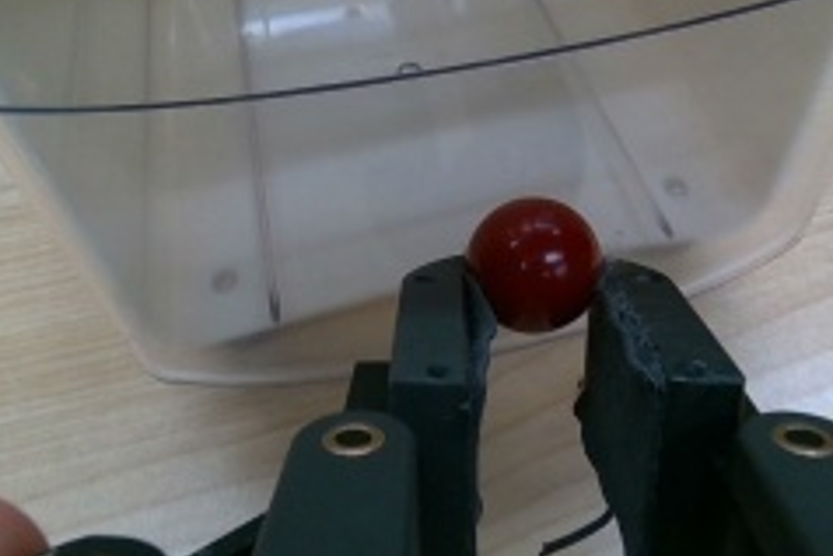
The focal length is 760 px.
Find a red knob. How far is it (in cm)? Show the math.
Location: (537, 260)
Opposite edges: (508, 203), (569, 325)
Size in pixels = √((569 - 508)² + (325 - 203)²) = 136 px
Physical size ≈ 2.0 cm
Distance from the camera = focal length × physical size / size in pixels = 760 × 2.0 / 136 = 11.2 cm
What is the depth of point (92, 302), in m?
0.172
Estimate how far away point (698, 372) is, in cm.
7.9
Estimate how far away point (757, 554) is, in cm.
7.1
